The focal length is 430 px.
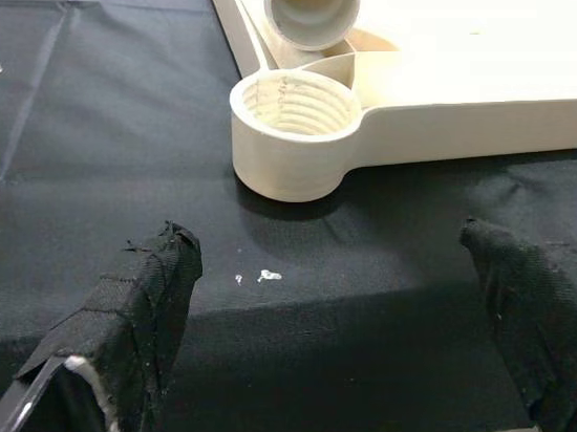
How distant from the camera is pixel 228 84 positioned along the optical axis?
0.267 m

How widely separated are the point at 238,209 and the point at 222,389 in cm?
7.5

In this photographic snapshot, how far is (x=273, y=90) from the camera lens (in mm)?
199

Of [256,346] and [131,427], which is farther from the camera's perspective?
[256,346]

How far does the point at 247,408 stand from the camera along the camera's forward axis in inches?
6.70

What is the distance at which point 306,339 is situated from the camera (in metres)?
0.165

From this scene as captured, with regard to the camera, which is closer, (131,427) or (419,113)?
(131,427)

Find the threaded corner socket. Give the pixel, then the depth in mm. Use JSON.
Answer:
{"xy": [296, 117], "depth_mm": 203}

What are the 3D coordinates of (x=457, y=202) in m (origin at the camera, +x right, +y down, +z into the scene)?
(0.085, -0.007, 0.210)

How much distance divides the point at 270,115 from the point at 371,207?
0.213 ft

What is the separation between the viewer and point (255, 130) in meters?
0.170

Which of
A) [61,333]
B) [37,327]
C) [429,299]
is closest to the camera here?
[61,333]

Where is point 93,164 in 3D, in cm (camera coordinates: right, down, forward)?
(-9.3, -2.5, 20.3)

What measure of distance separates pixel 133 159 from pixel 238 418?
12.7 centimetres

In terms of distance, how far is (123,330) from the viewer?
2.59 inches

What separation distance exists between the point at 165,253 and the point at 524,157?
0.231 metres

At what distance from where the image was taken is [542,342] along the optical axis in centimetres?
7.2

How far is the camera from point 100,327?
0.209 feet
